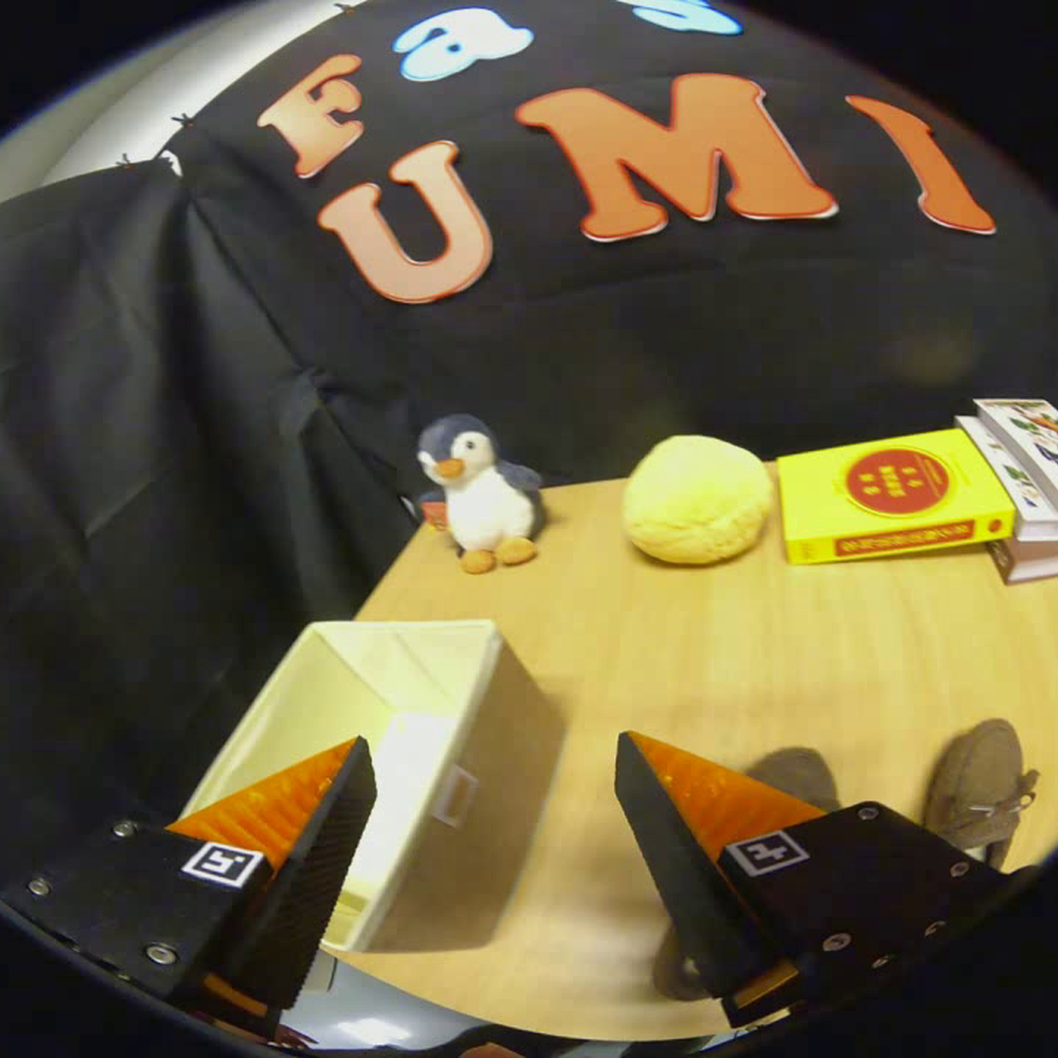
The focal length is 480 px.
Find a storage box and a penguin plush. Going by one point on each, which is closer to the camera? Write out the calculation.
Storage box: pixel (398, 735), depth: about 45.3 cm
Penguin plush: pixel (484, 491), depth: about 62.3 cm
Compare the depths: 45.3 < 62.3
Closer to the camera: storage box
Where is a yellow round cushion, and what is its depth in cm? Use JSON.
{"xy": [700, 501], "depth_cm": 45.5}
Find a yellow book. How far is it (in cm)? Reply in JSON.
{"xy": [894, 503], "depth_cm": 37.1}
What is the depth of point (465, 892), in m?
0.224
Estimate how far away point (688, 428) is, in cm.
68.1
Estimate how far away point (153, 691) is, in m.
0.681
